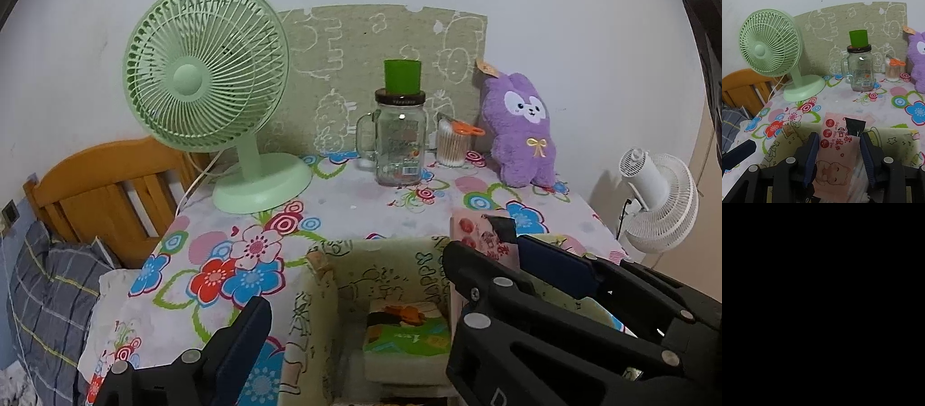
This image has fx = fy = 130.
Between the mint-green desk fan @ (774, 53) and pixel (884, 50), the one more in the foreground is the mint-green desk fan @ (774, 53).
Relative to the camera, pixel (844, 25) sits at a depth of 41 centimetres.
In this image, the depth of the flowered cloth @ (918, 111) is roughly 26 centimetres.
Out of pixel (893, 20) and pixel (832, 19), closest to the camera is pixel (893, 20).
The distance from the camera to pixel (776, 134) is 33 centimetres.
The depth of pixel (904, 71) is 42 centimetres.
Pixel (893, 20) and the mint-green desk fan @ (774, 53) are 41 centimetres apart.
